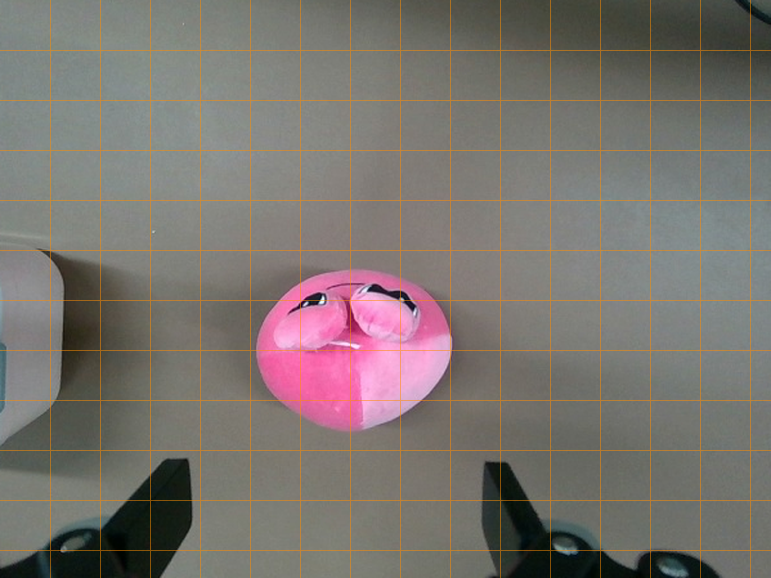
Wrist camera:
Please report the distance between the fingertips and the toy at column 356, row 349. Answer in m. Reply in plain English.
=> The distance from the fingertips to the toy at column 356, row 349 is 0.248 metres.
